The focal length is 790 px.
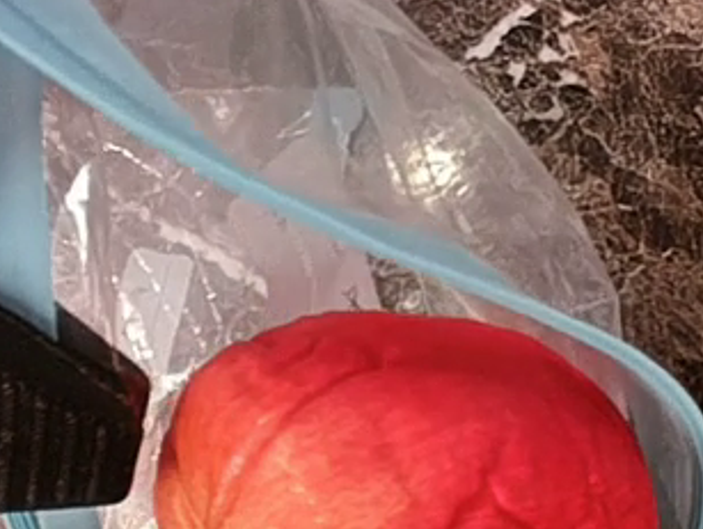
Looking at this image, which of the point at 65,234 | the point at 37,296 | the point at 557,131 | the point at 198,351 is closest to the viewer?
the point at 37,296

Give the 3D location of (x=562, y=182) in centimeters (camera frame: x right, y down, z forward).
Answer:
(5.9, -2.3, 21.3)

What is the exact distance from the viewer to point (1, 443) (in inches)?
3.12

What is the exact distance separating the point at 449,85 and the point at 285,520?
0.169m

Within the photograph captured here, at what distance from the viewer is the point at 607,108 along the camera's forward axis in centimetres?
21.2

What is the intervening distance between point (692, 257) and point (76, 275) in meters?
0.197

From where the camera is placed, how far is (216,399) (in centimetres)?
9.2

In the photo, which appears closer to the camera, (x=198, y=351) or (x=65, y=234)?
(x=198, y=351)

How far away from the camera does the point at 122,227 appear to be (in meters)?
0.260

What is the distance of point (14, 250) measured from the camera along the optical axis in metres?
0.074

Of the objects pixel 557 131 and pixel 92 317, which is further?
pixel 92 317

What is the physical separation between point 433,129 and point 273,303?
0.070 meters

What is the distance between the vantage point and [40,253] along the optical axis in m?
0.076

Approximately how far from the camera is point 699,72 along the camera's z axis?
204 mm

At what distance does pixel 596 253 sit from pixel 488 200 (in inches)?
1.28

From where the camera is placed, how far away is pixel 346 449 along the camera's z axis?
0.272 ft

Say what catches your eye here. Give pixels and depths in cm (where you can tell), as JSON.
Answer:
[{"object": "red apple", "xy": [413, 516], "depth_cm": 7.8}, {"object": "clear zip-top bag", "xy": [275, 117]}]

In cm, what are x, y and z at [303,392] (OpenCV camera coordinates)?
(-0.5, 1.4, 8.8)
